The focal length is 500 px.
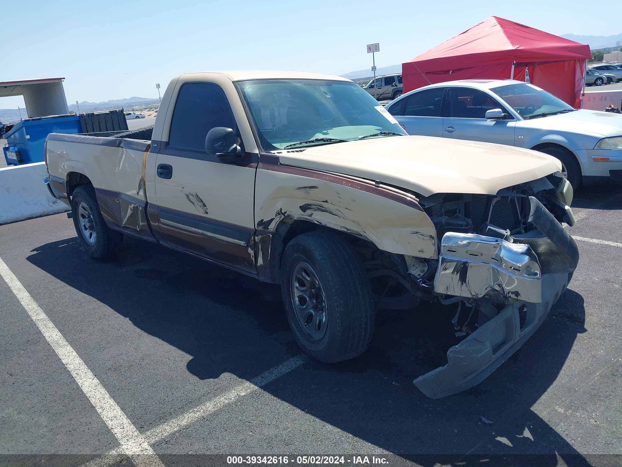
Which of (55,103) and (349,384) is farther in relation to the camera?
(55,103)

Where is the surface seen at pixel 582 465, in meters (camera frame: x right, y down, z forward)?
(1.33, 1.14, 2.47)

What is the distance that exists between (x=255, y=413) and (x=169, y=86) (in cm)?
311

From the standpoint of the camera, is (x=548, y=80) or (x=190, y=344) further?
(x=548, y=80)

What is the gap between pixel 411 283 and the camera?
10.1ft

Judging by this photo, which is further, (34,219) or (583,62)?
(583,62)

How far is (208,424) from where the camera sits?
9.80 ft

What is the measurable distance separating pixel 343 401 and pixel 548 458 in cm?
116

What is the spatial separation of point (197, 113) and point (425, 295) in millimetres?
2547

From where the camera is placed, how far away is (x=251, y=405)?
10.3 ft

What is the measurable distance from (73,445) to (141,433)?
38 centimetres

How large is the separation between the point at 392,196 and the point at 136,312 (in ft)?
9.53

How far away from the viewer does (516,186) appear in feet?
10.8

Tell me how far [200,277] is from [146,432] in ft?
8.45

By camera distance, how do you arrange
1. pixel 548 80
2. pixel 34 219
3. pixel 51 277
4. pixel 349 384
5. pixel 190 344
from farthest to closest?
pixel 548 80 → pixel 34 219 → pixel 51 277 → pixel 190 344 → pixel 349 384

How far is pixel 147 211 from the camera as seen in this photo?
15.9ft

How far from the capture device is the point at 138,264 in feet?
19.6

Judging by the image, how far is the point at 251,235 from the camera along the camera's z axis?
3820mm

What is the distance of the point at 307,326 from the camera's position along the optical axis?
3621 millimetres

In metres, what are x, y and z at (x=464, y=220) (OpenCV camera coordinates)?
(0.88, -0.07, 2.87)

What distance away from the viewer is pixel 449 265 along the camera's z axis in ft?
8.77

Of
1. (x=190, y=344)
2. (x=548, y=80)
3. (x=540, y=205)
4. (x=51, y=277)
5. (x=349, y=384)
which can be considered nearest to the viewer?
(x=540, y=205)

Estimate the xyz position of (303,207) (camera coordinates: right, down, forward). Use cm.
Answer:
(-5, -17, 338)
